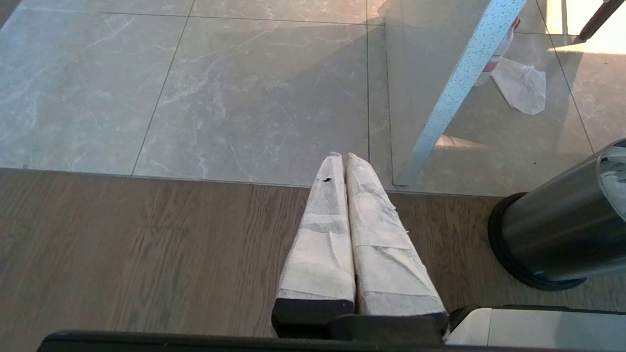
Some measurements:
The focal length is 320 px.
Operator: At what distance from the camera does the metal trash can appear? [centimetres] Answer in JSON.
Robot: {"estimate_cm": 54.6}
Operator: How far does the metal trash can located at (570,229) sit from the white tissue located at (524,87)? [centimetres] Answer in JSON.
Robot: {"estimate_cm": 57.6}
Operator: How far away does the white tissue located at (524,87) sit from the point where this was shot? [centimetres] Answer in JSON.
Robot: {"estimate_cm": 94.9}
